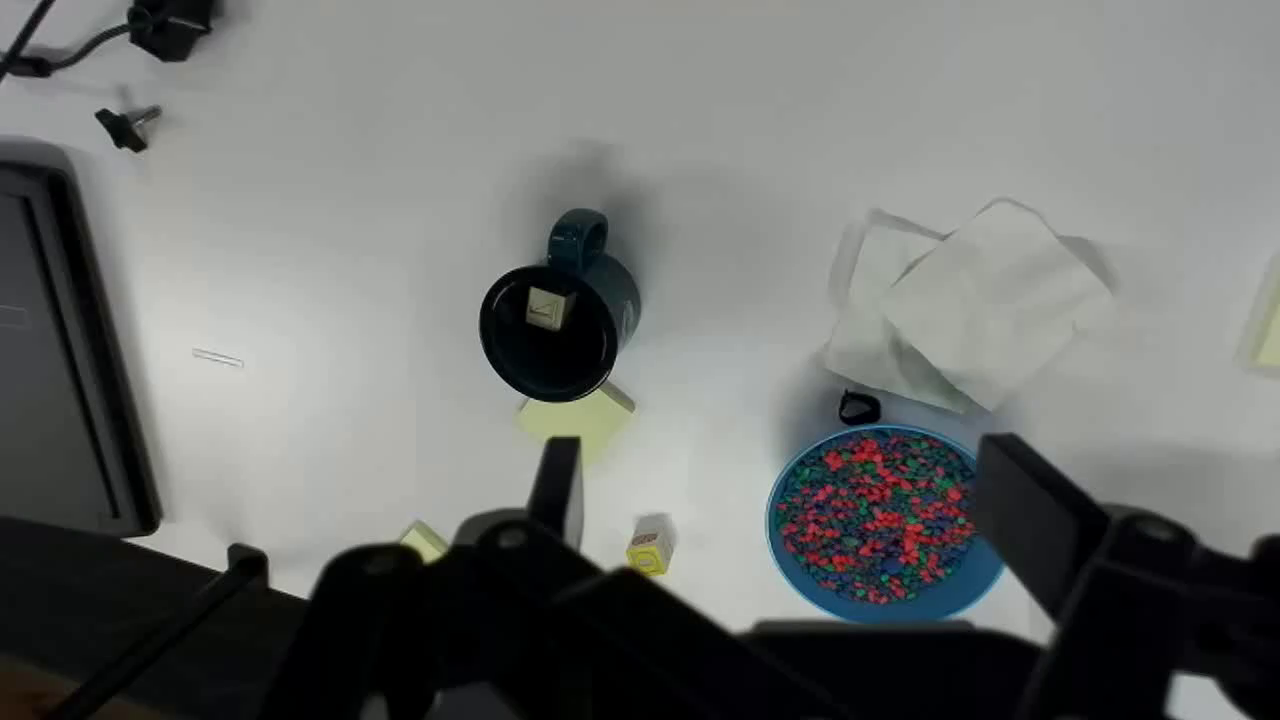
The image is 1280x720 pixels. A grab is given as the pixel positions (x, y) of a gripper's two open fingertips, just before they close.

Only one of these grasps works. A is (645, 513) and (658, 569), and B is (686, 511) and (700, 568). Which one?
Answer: A

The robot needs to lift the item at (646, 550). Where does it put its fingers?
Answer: [[619, 524], [690, 555]]

